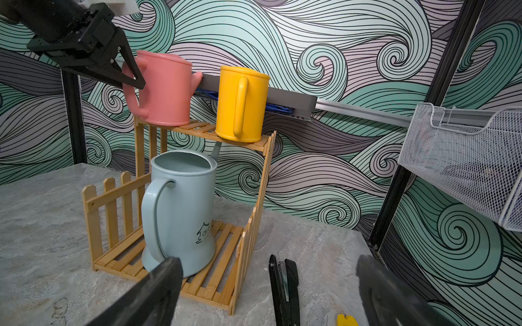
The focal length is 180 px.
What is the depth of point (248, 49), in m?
0.585
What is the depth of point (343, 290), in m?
0.425
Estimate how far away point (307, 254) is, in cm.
50.5
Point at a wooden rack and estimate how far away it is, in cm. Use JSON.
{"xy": [120, 262], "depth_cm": 36.4}
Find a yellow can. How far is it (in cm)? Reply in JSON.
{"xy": [243, 84], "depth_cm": 29.8}
